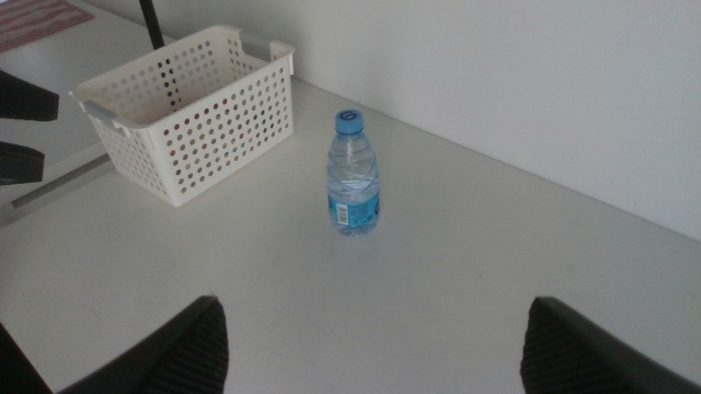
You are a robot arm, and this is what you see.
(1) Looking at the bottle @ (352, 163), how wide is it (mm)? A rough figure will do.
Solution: around 62 millimetres
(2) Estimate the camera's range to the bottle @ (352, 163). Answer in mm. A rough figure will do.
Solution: around 569 millimetres
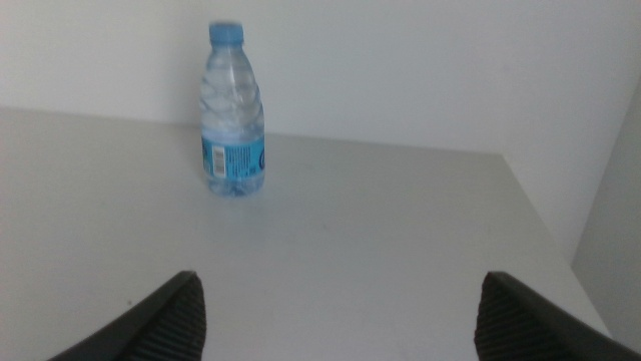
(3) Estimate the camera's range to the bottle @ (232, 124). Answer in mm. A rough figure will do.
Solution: around 447 millimetres
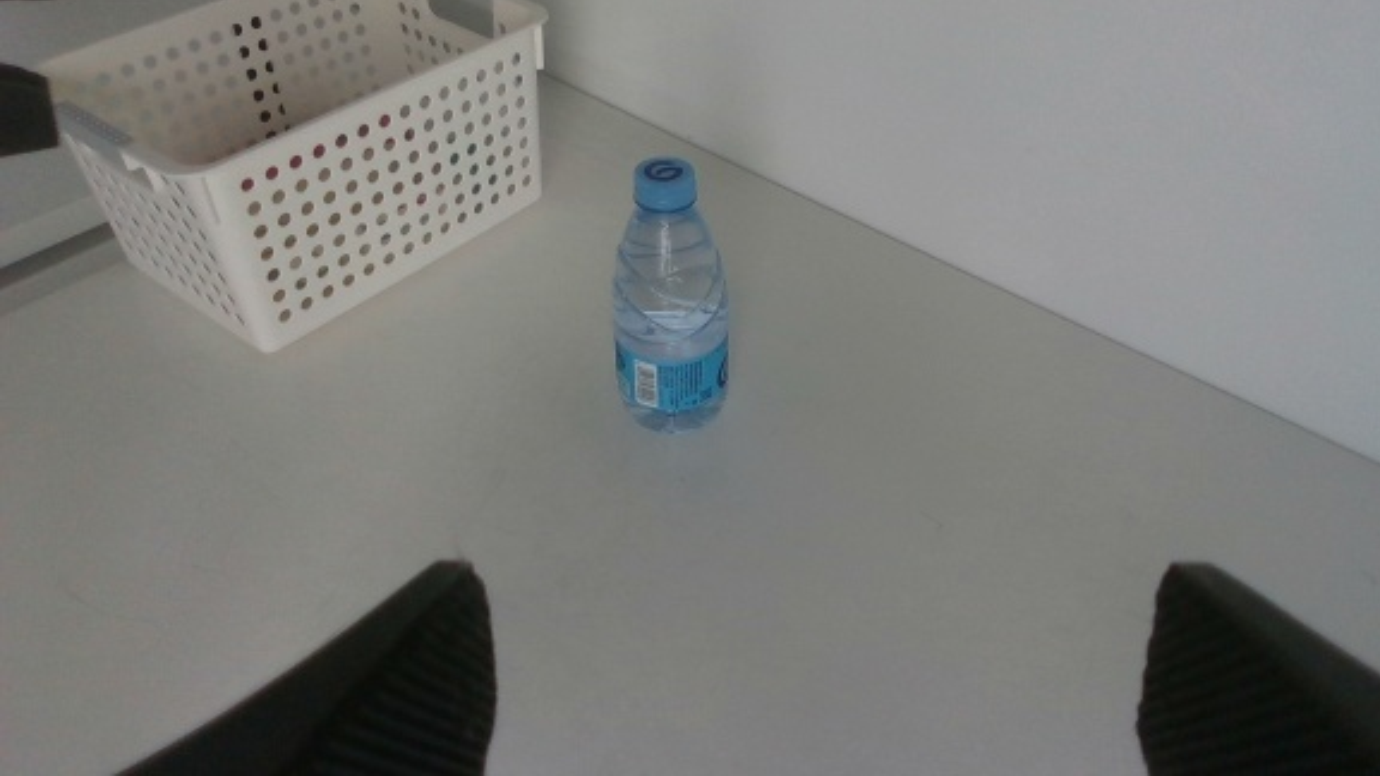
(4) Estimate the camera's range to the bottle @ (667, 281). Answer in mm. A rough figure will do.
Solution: around 568 millimetres
